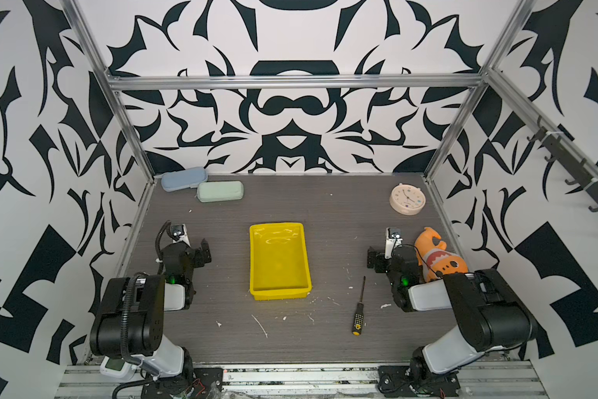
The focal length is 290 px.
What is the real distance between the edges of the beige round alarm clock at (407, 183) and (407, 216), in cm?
14.0
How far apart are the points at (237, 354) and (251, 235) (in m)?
0.345
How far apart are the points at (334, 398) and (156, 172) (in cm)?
105.9
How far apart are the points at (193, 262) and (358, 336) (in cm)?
51.0
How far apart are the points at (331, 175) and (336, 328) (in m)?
0.642
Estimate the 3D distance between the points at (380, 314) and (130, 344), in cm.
68.4
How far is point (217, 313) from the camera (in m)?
0.875
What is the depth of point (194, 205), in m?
1.148
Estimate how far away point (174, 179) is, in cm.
119.1
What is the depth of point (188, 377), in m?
0.675
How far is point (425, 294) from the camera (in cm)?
64.9
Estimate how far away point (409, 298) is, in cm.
70.1
